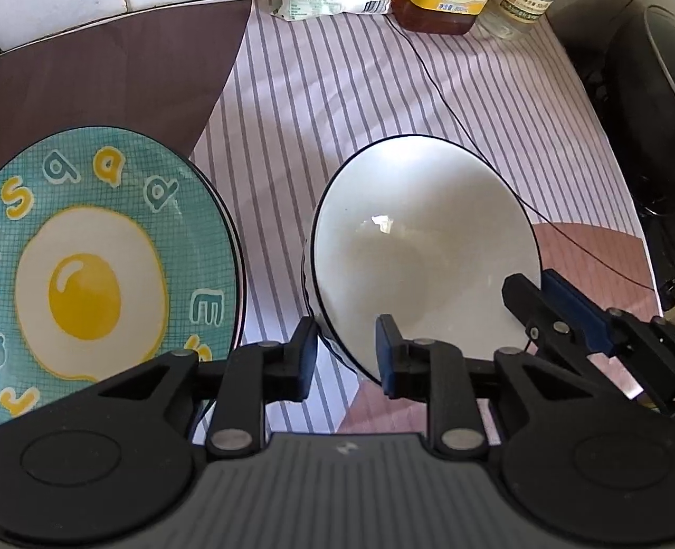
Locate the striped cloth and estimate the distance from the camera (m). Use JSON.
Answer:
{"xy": [472, 108], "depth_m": 0.313}

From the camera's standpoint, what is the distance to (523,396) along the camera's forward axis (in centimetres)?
7.3

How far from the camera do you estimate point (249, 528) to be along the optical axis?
45 millimetres

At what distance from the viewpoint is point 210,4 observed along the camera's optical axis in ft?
0.886

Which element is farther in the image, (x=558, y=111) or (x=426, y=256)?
(x=558, y=111)

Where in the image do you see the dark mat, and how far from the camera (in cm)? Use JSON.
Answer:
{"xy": [91, 76], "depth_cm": 25.4}

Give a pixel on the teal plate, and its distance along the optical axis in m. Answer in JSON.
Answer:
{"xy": [91, 272], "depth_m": 0.217}

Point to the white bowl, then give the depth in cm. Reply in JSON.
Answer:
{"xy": [419, 256], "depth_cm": 20.7}

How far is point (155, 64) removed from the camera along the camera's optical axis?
0.264m

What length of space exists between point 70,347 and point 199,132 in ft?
0.583

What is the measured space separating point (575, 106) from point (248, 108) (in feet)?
1.112

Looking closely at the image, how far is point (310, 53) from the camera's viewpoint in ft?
0.934

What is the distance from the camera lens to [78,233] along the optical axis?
0.214m

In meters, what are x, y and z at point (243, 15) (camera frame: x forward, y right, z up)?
(0.279, -0.083, 0.220)

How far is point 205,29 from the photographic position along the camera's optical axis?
0.272 metres

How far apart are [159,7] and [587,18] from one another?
0.484 meters

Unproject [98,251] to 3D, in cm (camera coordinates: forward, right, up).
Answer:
(21.8, -15.2, 1.2)

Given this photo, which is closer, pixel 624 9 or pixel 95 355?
pixel 95 355

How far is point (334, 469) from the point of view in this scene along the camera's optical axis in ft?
0.188

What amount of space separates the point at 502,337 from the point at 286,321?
135 millimetres

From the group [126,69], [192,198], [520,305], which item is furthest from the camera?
[126,69]
